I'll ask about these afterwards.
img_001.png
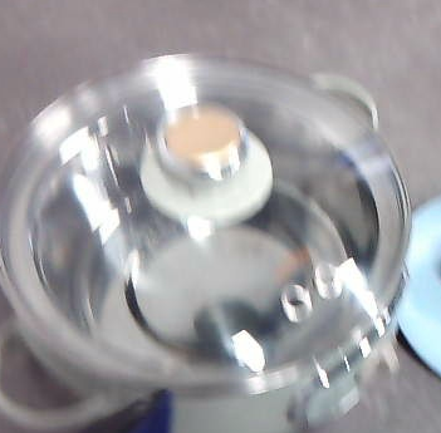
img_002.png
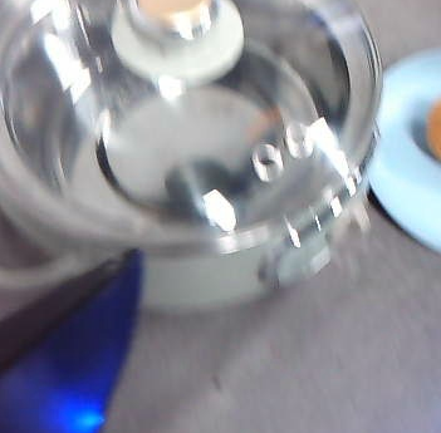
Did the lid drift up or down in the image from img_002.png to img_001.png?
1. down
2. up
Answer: 1
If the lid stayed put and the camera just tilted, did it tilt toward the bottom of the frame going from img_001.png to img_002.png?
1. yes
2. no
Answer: 1
